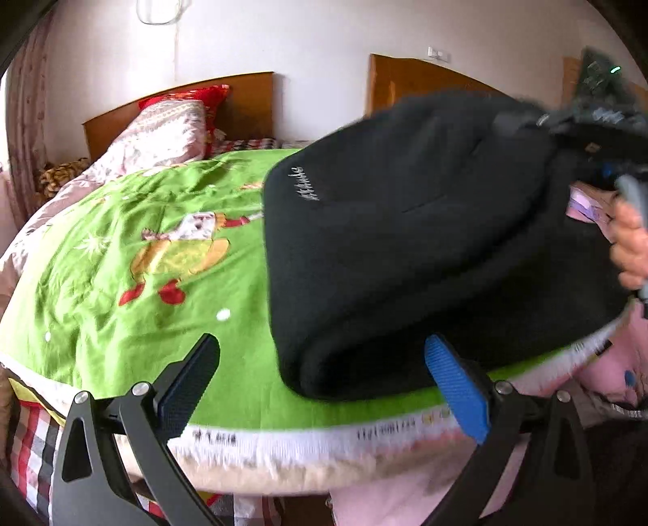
Q: please estimate depth for the spot at pixel (443, 460)
Use inches. No need to be exact.
A: 4 inches
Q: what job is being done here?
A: folding clothes on a bed
Q: Depth of the green blanket at (141, 251) from the viewer (inches)? No need to be exact.
A: 9 inches
Q: hey which is further back, the spot at pixel (237, 428) or the spot at pixel (171, 221)
A: The spot at pixel (171, 221)
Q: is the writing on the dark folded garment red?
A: No, the writing on it is white.
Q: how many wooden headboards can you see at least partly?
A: at least two
